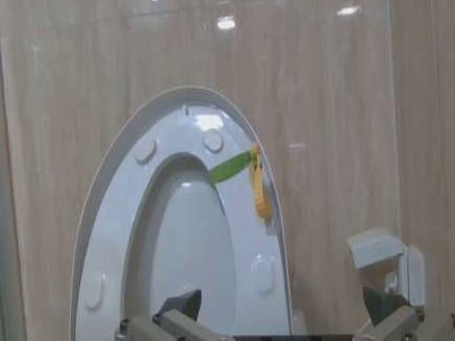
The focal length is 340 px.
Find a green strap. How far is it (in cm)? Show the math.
Location: (231, 167)
Endpoints: (211, 177), (251, 157)
Apparent size = √((251 - 211)² + (177 - 157)²) = 45 px
Real size ≈ 7.8 cm
Distance = focal length · real size / apparent size = 340 · 7.8 / 45 = 58.9 cm
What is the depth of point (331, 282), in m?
0.90
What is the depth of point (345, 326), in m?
0.89
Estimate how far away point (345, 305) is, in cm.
89.1
